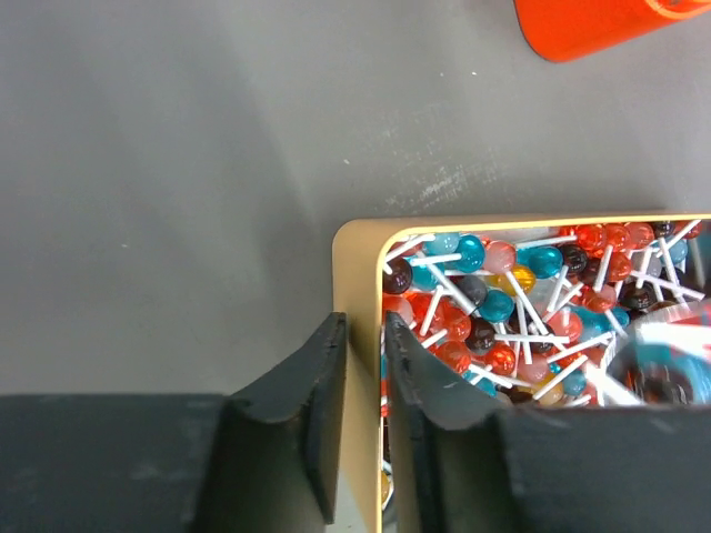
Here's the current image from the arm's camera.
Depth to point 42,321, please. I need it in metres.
0.143 metres

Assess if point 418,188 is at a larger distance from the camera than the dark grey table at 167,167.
yes

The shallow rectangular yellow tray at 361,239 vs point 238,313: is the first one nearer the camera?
yes

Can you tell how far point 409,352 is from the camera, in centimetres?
10.5 centimetres

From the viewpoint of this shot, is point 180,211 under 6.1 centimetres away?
no

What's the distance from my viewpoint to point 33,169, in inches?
5.3 inches

